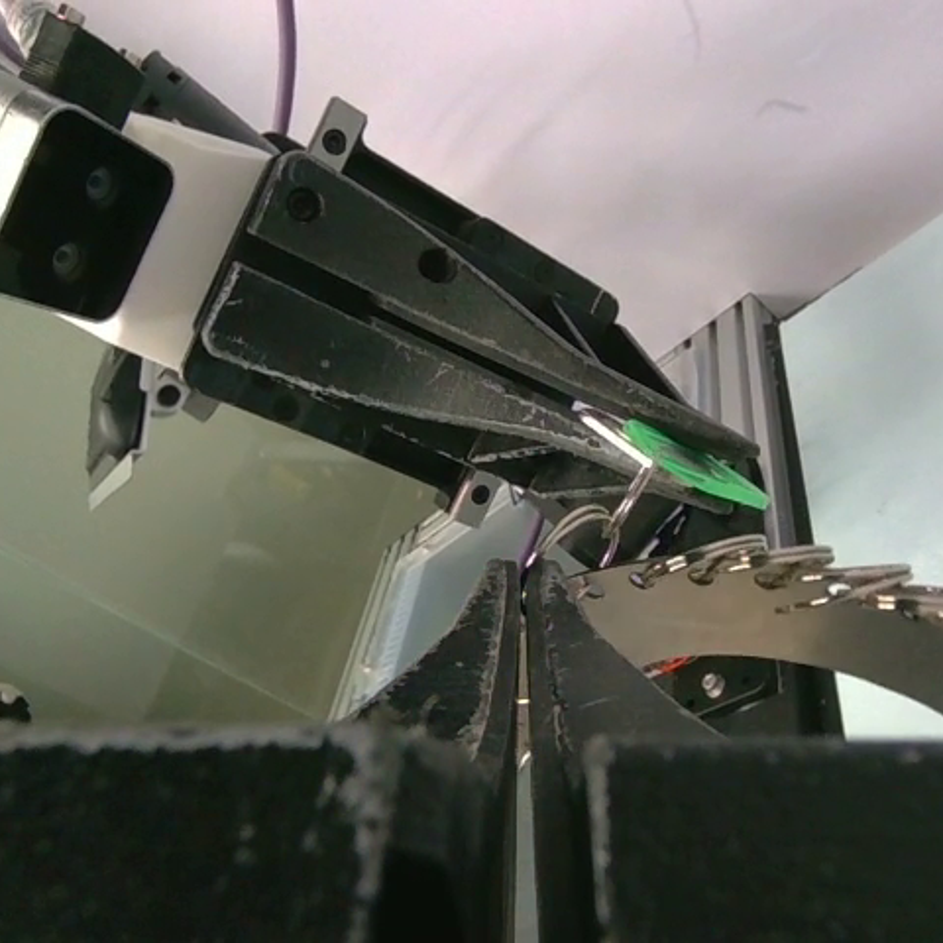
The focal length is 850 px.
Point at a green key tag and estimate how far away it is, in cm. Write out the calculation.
Pixel: (692, 466)
Edge pixels: (624, 433), (767, 503)
Size in the image = sqrt((767 - 624)**2 + (503 - 433)**2) = 159 px
Actual size ~ 3.3 cm
Depth = focal length * actual size / size in the image = 850 * 3.3 / 159 = 17.6 cm
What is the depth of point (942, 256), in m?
0.588
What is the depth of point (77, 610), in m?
1.573
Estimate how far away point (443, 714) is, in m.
0.078
